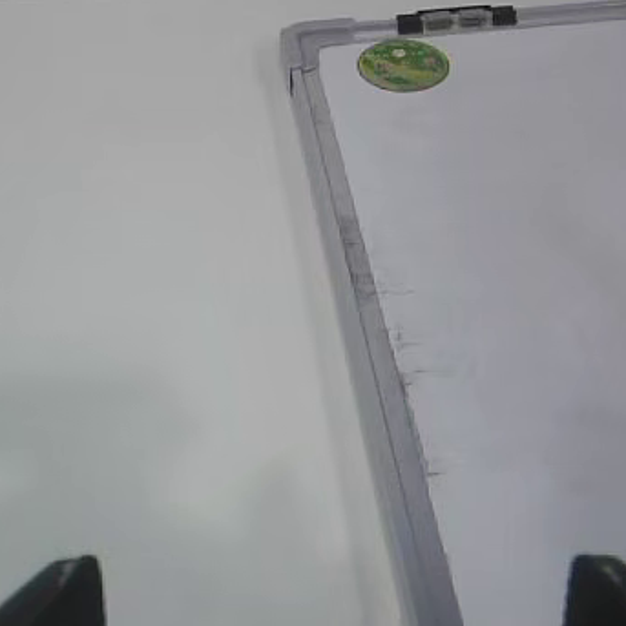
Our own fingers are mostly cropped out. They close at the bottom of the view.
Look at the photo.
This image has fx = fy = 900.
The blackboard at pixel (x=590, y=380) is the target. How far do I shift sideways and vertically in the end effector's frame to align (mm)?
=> Move 115 millimeters to the right and 65 millimeters down.
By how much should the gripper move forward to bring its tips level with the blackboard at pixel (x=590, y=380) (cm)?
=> About 26.4 centimeters.
